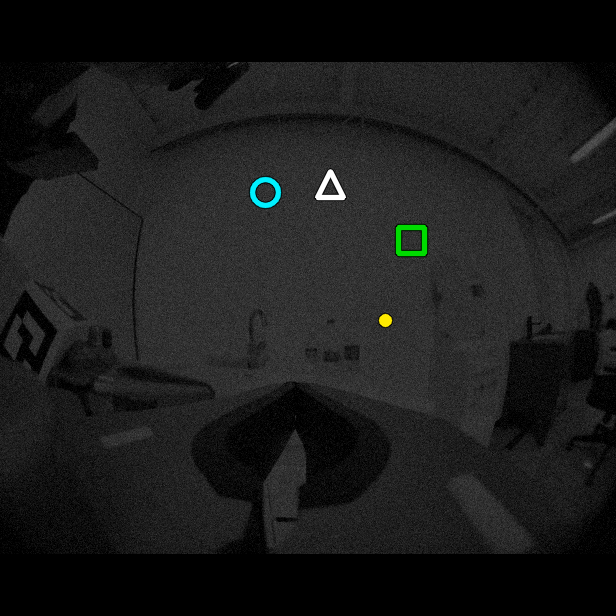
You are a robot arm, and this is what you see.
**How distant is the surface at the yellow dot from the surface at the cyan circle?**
102.0 cm

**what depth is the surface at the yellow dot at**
79.1 cm

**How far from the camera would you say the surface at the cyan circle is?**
86.4 cm

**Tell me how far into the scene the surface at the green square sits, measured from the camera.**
85.2 cm

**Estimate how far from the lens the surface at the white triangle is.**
88.4 cm

